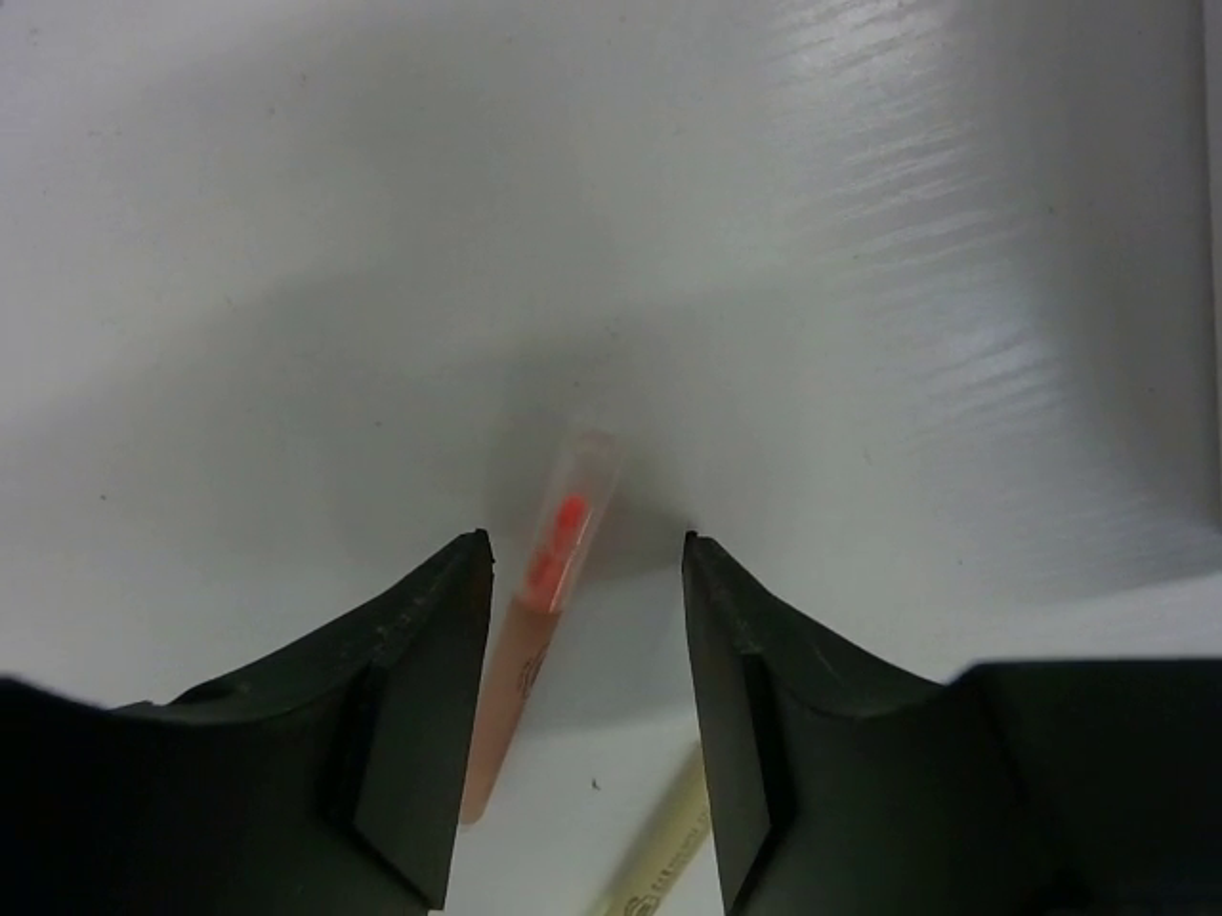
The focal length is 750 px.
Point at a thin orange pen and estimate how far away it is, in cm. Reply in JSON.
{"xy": [587, 472], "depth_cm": 14.5}
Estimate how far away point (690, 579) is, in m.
0.14
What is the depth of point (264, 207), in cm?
12.6
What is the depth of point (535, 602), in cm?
16.1
